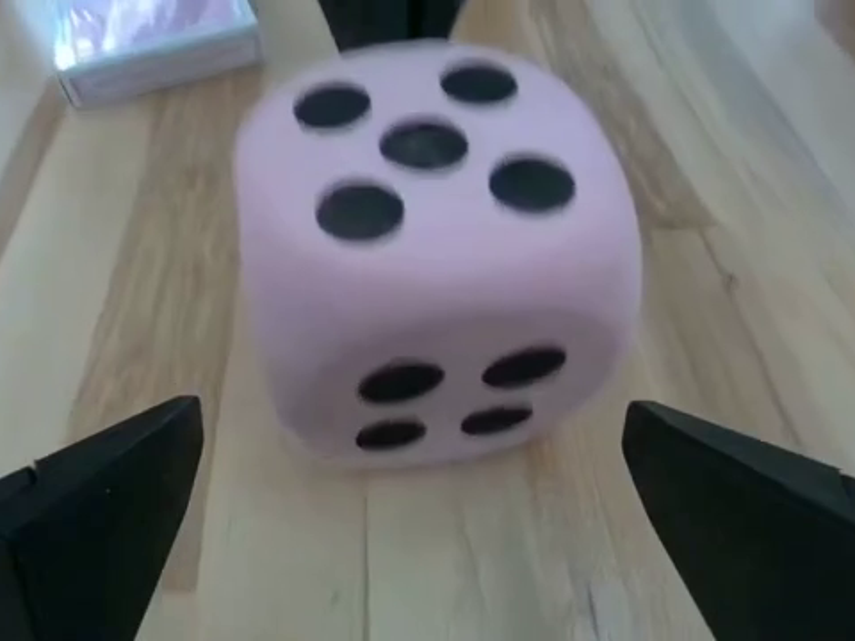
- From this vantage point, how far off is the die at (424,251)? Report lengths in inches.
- The depth is 3.9 inches.
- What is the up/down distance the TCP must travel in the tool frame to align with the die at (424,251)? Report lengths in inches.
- 1.3 inches up.
